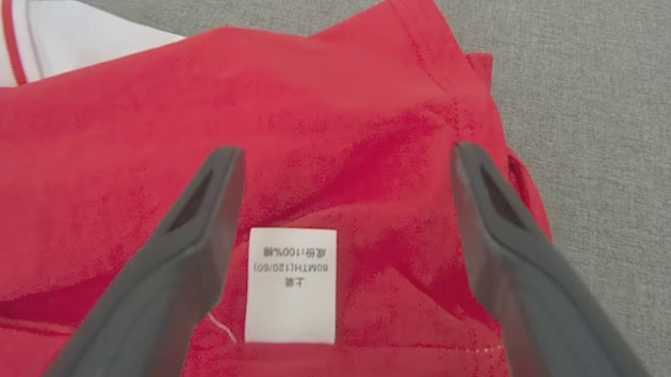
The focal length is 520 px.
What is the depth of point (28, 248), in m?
0.149
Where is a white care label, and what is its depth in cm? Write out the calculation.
Pixel: (291, 279)
Edges: (289, 342), (292, 227)
Apparent size = sqrt((292 - 289)^2 + (342 - 227)^2) = 115 px
Actual size: about 3.3 cm
Distance from the camera = focal length * actual size / apparent size = 520 * 3.3 / 115 = 14.9 cm
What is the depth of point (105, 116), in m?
0.164
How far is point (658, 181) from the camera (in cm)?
20.8
